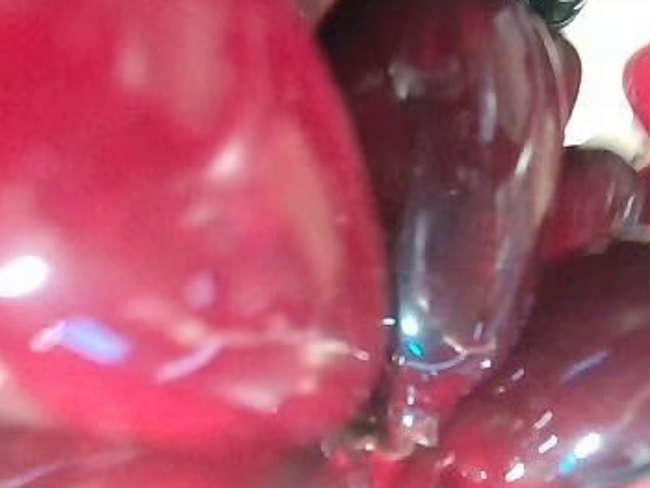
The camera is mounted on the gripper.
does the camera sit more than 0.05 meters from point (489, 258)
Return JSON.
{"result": true}

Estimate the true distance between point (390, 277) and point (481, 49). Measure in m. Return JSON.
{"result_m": 0.027}

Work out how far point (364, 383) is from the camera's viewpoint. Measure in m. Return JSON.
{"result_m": 0.072}

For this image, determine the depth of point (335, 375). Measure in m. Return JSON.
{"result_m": 0.071}

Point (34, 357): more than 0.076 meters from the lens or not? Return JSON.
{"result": false}

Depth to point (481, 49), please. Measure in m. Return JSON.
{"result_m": 0.063}

